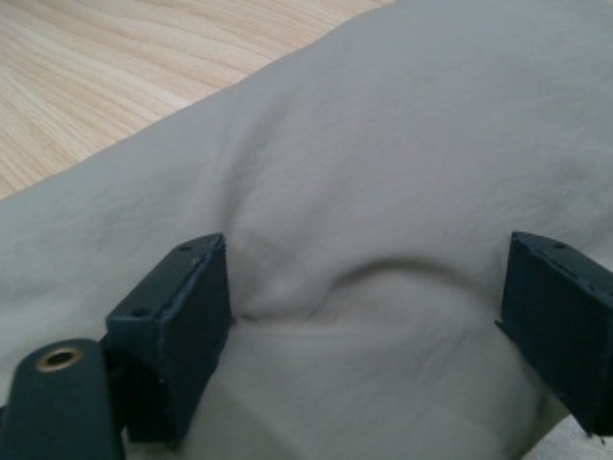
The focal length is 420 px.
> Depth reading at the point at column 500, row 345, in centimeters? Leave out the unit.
9.0
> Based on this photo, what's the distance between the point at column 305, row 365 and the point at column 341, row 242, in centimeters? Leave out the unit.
3.0
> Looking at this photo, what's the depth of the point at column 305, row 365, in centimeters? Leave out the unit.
9.1
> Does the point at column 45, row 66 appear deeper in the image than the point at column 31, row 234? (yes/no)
yes
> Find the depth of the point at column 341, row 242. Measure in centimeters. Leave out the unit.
10.3
